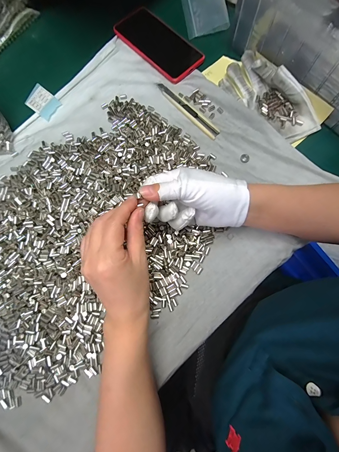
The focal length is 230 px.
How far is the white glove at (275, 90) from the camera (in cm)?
37.2
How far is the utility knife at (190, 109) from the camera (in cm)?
38.9
